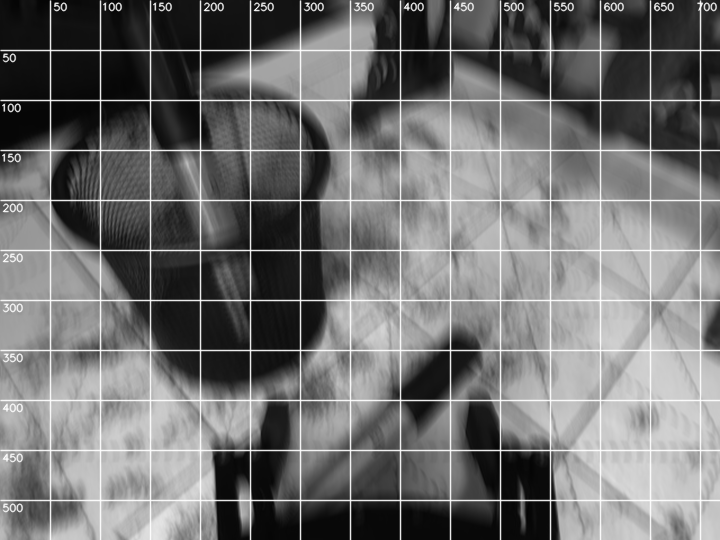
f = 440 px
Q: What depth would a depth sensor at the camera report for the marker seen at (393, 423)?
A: approximately 176mm
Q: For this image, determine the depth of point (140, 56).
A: approximately 139mm
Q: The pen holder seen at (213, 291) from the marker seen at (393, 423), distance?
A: approximately 88mm
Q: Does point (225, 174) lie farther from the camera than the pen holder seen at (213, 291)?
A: yes
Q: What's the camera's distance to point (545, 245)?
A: approximately 253mm
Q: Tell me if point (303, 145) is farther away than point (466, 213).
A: no
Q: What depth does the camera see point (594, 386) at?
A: approximately 202mm
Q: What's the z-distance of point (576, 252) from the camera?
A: approximately 250mm
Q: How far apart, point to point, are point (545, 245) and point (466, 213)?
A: approximately 49mm
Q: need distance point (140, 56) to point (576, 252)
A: approximately 230mm
